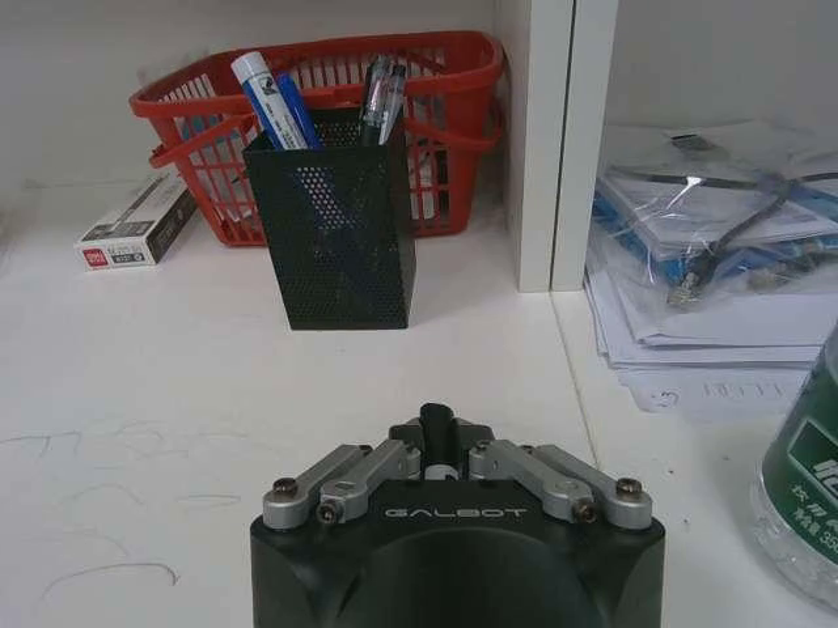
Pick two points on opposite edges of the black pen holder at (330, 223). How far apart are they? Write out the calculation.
Real span ≈ 13.0 cm
Opposite edges: (321, 110), (339, 329)
Span in the image = √((339 − 321)² + (329 − 110)²) = 220 px
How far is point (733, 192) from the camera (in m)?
0.299
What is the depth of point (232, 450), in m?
0.240
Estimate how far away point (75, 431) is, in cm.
25.9
